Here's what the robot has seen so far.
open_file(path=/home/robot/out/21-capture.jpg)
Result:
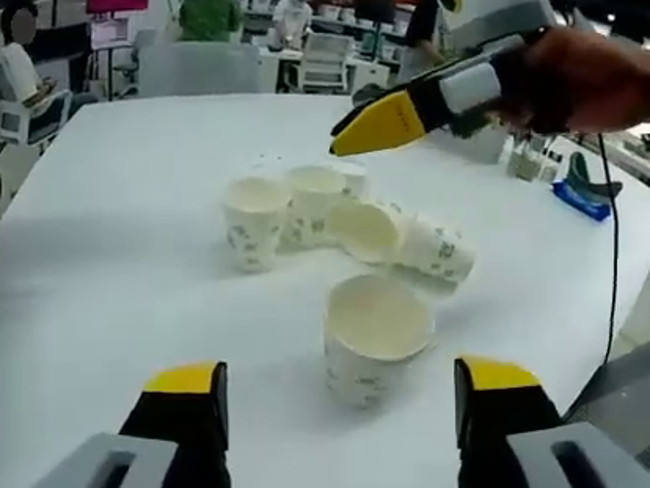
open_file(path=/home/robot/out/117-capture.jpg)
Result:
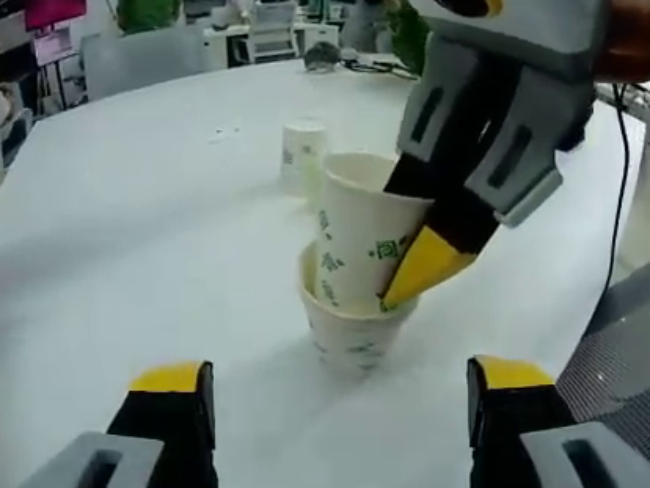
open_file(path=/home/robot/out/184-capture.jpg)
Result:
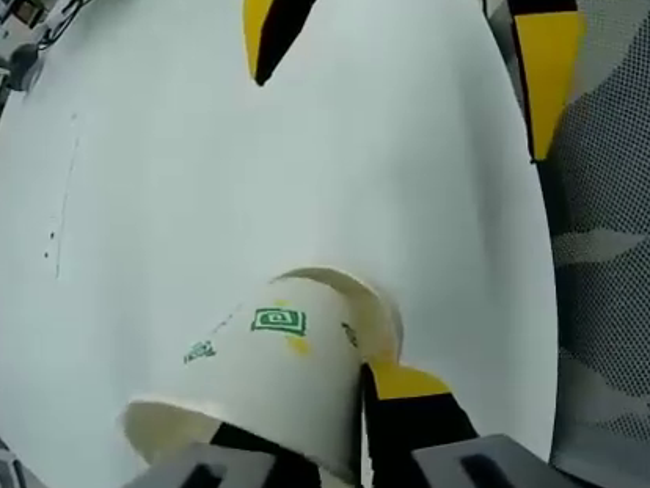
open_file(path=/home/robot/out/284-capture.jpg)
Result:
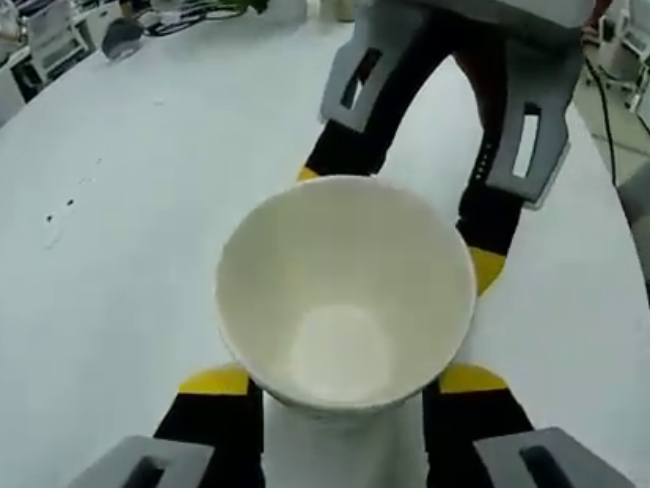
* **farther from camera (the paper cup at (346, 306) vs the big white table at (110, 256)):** the big white table
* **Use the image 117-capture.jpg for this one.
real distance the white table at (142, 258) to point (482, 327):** 0.351 m
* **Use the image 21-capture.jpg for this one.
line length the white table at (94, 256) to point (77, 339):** 0.125 m
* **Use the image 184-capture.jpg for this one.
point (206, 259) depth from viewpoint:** 0.296 m
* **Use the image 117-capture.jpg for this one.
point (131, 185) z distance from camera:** 0.436 m
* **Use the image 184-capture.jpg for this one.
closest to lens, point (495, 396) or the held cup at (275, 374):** the held cup at (275, 374)
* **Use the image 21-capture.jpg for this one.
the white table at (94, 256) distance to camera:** 0.332 m
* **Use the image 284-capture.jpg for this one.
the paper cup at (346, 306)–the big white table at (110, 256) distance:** 0.246 m
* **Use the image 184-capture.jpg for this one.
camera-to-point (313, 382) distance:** 0.080 m
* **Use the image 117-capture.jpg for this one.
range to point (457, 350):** 0.255 m
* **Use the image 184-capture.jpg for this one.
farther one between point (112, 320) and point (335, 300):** point (112, 320)
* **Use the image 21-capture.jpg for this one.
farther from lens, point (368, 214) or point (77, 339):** point (368, 214)
